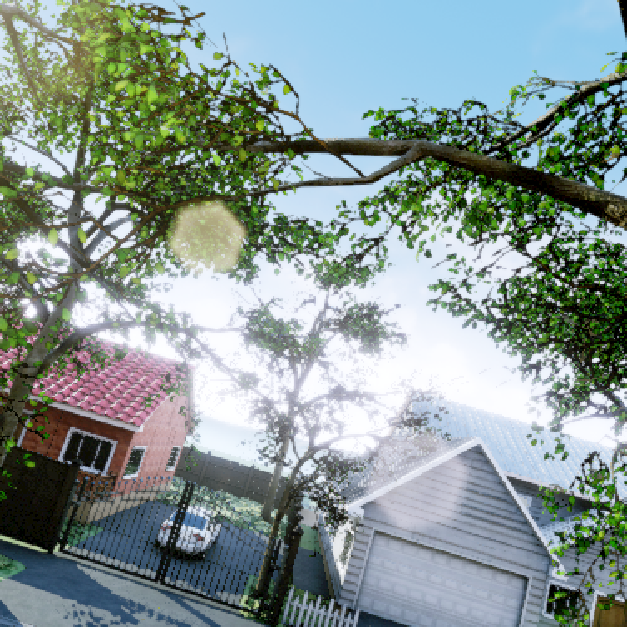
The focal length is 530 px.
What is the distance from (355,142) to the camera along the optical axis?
6.30 metres

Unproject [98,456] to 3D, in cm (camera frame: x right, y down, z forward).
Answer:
(-849, 570, 2045)

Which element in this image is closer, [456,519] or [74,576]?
[74,576]

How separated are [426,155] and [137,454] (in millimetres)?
19780

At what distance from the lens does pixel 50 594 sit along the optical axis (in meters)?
11.9

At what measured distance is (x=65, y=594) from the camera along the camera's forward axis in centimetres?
1210

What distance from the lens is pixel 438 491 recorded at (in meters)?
17.0

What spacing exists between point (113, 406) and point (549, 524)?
19938 mm

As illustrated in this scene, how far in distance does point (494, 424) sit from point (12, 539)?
2340cm

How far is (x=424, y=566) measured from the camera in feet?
54.0

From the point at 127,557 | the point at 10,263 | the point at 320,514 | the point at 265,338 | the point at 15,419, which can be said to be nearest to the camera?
the point at 15,419

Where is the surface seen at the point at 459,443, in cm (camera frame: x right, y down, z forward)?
(492, 444, 1792)

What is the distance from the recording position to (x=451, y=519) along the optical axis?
16.7 meters

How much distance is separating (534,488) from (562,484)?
1231mm

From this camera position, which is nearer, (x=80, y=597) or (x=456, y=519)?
(x=80, y=597)

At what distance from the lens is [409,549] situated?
16584 mm

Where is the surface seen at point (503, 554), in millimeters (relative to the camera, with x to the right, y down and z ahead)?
(5941, 7632, 16513)

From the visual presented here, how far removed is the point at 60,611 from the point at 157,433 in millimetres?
12908

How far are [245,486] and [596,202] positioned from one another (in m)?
35.4

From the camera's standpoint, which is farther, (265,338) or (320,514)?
(320,514)

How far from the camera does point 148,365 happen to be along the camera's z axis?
82.0 feet

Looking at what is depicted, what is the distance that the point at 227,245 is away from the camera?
339 inches

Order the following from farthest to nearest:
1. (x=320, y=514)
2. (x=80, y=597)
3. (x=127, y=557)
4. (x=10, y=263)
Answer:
(x=320, y=514)
(x=127, y=557)
(x=10, y=263)
(x=80, y=597)
